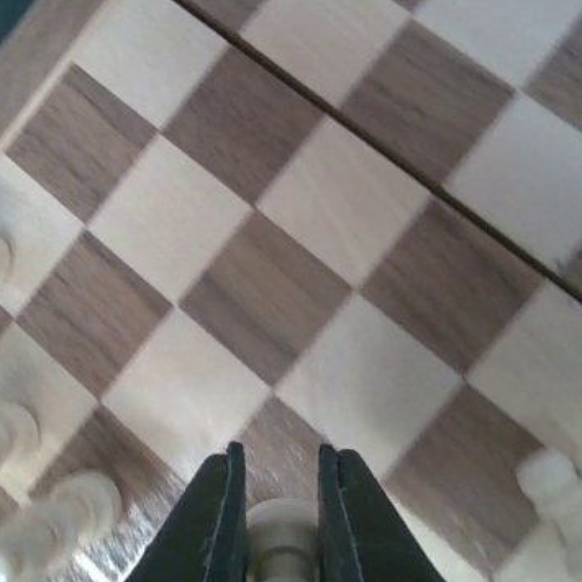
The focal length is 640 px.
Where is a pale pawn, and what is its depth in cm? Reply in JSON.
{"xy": [81, 510], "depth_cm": 13.9}
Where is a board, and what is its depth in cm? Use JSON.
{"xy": [230, 272], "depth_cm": 15.1}
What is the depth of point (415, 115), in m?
0.15
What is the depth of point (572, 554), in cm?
13.3
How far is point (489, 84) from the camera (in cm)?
14.4
